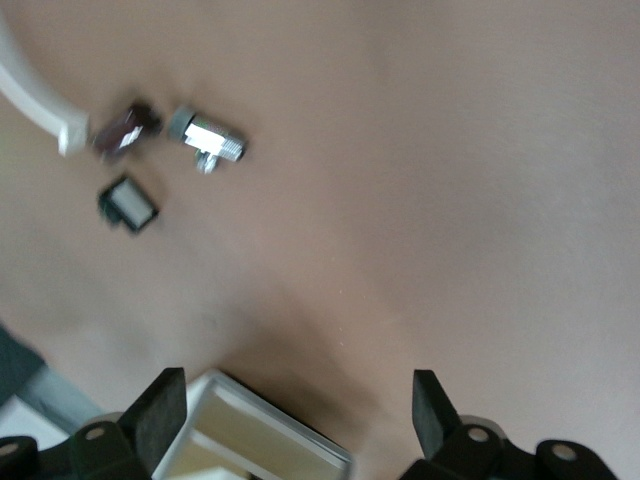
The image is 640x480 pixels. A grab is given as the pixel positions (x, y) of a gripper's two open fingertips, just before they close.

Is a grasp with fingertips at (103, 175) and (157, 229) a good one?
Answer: Yes

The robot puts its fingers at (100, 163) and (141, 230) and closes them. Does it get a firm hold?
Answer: Yes

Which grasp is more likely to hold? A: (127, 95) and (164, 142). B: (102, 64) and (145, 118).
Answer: A

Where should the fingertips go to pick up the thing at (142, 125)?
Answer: [[112, 103], [151, 152]]

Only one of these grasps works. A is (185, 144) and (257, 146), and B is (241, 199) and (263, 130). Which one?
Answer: A

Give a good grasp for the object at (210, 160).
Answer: [[202, 171], [217, 113]]

